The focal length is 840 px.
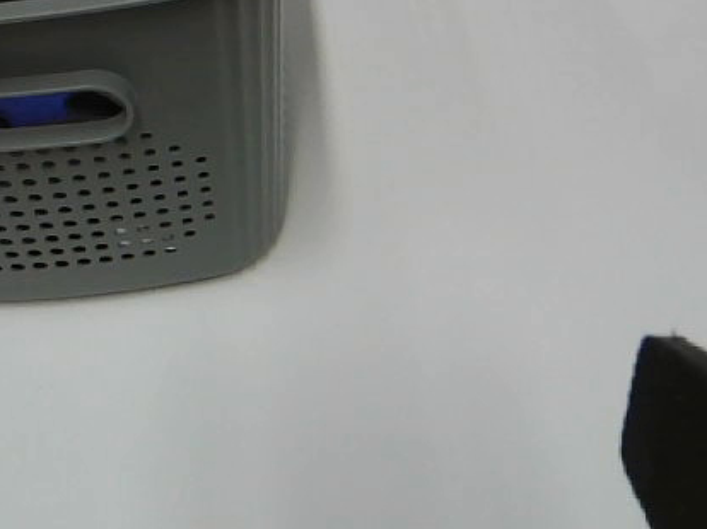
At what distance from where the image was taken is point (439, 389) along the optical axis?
40.2 cm

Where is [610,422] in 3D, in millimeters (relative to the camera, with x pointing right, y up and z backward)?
(114, -69, -396)

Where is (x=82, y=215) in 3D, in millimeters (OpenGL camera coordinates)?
(-118, 21, -361)

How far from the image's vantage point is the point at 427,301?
16.94 inches

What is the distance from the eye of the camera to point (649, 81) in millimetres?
534

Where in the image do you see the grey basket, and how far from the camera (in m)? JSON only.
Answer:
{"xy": [45, 217], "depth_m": 0.358}

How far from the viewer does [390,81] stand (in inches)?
20.75

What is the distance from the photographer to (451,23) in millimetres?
564

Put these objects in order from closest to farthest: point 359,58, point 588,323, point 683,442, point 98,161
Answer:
point 683,442
point 98,161
point 588,323
point 359,58

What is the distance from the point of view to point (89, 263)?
0.39 m

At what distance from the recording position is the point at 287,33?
1.814 feet

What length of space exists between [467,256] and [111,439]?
0.20m

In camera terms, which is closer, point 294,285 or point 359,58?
point 294,285

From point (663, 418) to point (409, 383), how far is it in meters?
0.29

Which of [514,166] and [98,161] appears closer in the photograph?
[98,161]

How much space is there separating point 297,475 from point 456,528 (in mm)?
69

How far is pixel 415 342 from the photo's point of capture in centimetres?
41.6

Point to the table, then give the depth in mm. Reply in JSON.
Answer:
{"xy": [521, 147], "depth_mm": 496}

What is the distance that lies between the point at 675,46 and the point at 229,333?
1.149 feet
